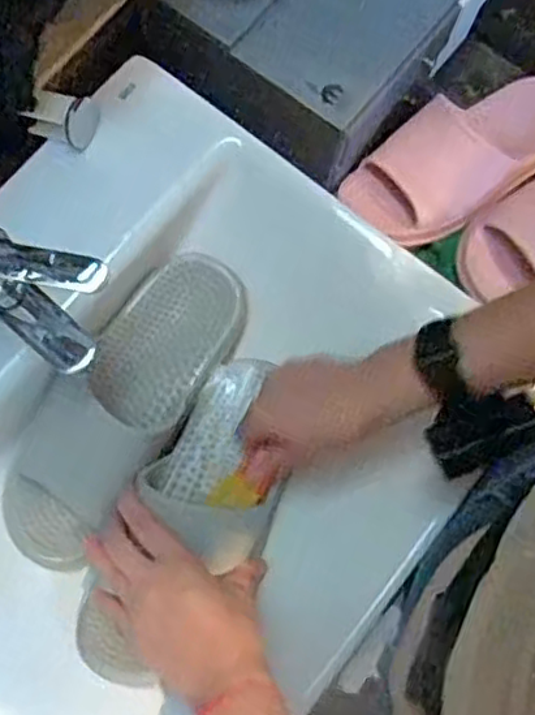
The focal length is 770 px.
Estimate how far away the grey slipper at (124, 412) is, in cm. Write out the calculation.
Opposite edges: (220, 262), (17, 549)
Physical size across the line of sight ~ 26.8 cm
Size in the image = sqrt((220 - 17)**2 + (549 - 262)**2) = 352 px
Depth = focal length * physical size / size in the image = 770 * 26.8 / 352 = 58.6 cm
